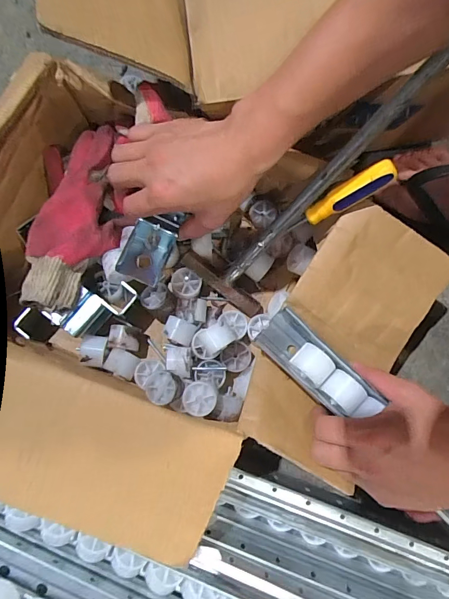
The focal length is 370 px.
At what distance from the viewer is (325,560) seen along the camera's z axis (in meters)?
0.375

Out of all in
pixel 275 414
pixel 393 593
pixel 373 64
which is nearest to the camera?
pixel 373 64

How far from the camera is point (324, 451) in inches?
12.30

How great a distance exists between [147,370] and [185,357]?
0.048 meters

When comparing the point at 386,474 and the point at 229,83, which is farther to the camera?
the point at 229,83

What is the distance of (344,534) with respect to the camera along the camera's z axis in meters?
0.373

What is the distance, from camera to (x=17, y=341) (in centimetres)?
41.1

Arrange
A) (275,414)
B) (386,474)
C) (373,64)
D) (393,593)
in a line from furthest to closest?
(393,593), (275,414), (386,474), (373,64)

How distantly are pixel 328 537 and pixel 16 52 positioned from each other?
2.475ft

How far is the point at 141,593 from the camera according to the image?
0.336m

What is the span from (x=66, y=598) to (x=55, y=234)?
34.4cm

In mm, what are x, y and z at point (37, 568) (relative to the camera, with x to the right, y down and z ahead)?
(-165, 236, 326)

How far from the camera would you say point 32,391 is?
30.8cm

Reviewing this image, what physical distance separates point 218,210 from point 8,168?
250 mm

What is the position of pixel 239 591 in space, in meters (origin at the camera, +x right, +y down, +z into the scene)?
(0.014, 0.264, 0.336)

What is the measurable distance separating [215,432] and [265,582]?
0.558 feet

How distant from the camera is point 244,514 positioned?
0.378 meters

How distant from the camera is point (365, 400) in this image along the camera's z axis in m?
0.328

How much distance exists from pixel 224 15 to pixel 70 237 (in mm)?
270

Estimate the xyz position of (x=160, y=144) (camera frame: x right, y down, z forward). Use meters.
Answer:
(-0.054, -0.131, 0.314)

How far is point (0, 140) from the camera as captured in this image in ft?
1.206

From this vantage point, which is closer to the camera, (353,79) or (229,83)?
(353,79)

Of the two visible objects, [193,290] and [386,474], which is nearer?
[386,474]
